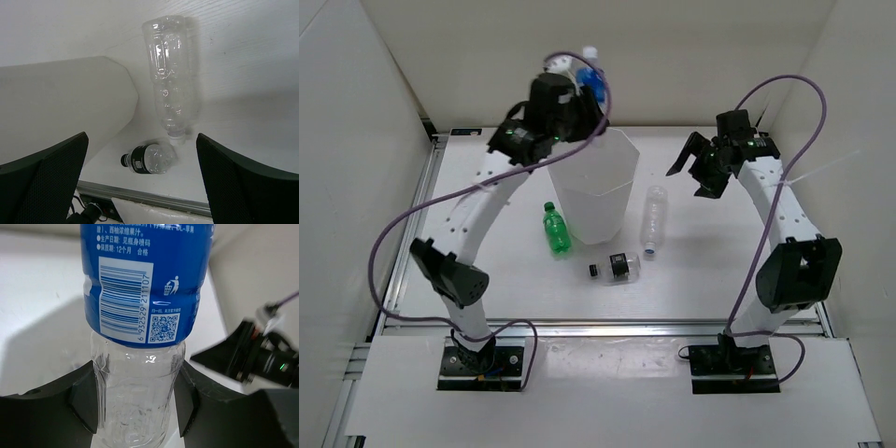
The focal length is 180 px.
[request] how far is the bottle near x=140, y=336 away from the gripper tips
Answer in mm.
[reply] 73 mm
